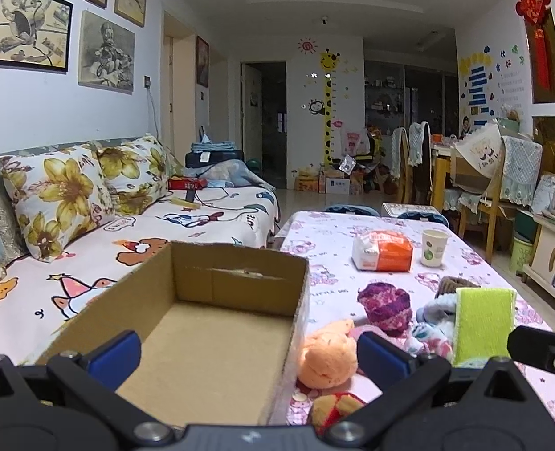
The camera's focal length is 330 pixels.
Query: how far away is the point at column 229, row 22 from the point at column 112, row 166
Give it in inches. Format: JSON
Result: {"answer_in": 119.3}
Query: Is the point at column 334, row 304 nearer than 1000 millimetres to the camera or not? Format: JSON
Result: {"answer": true}
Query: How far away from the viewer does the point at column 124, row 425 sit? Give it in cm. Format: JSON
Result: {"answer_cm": 5.6}
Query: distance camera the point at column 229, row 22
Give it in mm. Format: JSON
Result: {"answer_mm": 3451}
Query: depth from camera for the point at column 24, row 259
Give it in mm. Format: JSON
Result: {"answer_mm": 836}
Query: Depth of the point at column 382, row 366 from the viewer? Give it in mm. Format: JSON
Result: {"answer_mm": 113}
